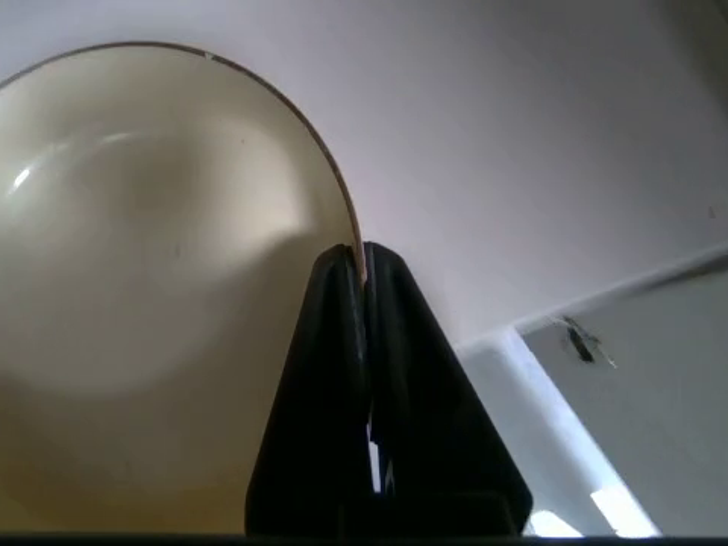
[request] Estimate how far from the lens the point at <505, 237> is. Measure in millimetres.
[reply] 138 millimetres
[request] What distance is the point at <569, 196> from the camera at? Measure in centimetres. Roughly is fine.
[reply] 14 centimetres
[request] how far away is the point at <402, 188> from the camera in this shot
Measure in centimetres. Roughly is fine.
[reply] 14 centimetres
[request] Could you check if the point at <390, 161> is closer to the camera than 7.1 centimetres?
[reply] no
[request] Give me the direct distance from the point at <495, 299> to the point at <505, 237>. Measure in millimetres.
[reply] 17 millimetres
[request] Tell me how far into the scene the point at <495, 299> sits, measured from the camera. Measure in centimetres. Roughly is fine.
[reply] 14 centimetres
